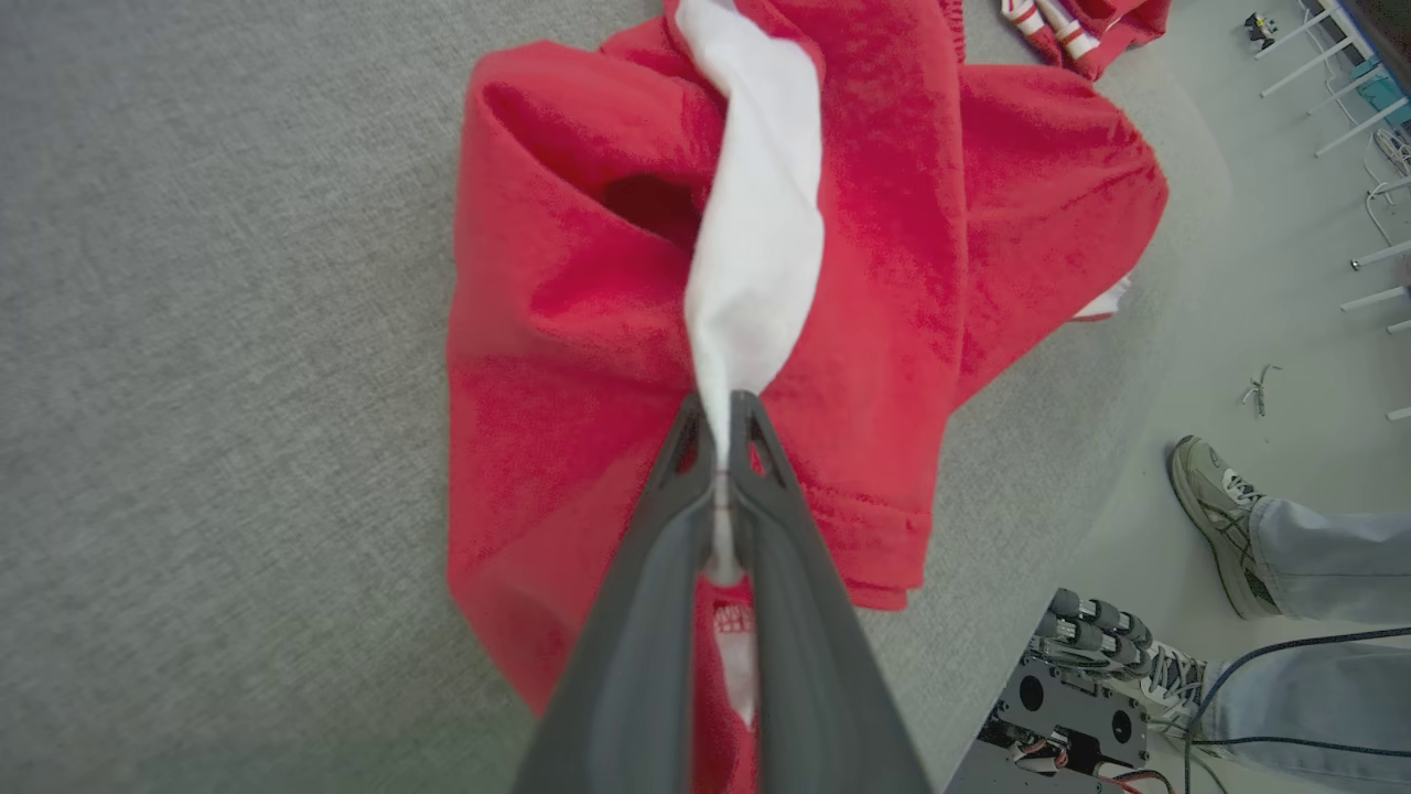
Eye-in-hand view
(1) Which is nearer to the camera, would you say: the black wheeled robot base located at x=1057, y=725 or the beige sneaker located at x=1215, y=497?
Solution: black wheeled robot base
